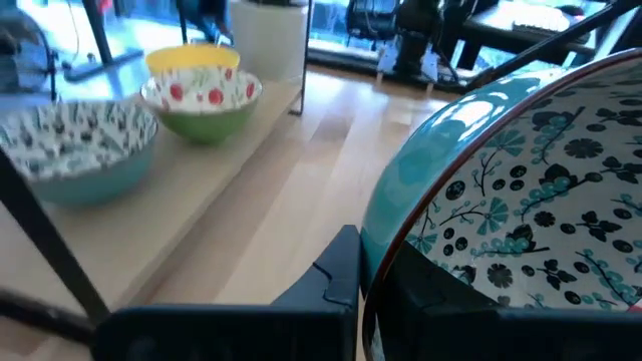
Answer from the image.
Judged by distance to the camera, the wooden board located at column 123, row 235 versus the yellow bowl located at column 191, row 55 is closer.
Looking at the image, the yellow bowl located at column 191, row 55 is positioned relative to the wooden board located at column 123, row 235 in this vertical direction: up.
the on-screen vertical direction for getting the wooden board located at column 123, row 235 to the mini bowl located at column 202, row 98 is up
